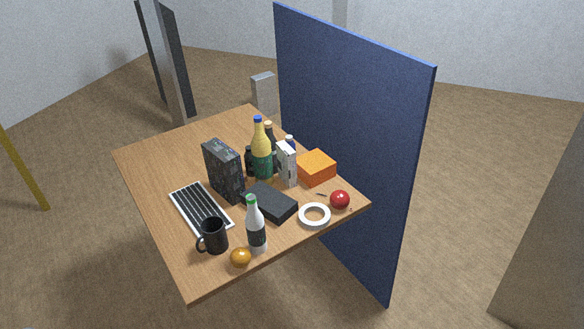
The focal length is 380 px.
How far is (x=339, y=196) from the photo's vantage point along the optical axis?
1355 mm

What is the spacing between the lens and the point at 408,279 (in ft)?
7.183

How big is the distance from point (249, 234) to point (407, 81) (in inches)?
29.08

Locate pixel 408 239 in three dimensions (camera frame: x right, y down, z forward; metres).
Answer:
(0.734, 0.475, 2.413)

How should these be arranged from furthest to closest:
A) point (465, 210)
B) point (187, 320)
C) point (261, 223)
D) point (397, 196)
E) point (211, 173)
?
1. point (465, 210)
2. point (187, 320)
3. point (397, 196)
4. point (211, 173)
5. point (261, 223)

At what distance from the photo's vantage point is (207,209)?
55.33 inches

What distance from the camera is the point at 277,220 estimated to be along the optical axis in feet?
4.340

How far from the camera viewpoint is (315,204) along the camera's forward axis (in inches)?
54.64

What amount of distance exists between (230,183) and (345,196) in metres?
0.414

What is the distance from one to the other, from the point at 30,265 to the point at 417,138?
2.425 m

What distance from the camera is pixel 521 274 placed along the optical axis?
1745 mm

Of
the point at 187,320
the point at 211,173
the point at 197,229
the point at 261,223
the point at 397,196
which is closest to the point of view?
the point at 261,223

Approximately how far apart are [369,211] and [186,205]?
2.832 ft

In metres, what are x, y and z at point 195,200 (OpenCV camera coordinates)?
(-0.364, 0.135, 1.448)

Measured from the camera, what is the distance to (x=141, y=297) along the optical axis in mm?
2173

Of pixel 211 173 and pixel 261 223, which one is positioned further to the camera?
pixel 211 173

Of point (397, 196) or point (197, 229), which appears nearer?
point (197, 229)

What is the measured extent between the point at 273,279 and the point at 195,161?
0.937 m

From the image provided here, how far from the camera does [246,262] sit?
1181 millimetres

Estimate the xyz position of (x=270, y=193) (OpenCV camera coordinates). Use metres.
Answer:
(-0.081, 0.107, 1.416)

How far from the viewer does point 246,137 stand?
1794mm

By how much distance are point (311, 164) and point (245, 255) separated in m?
0.475
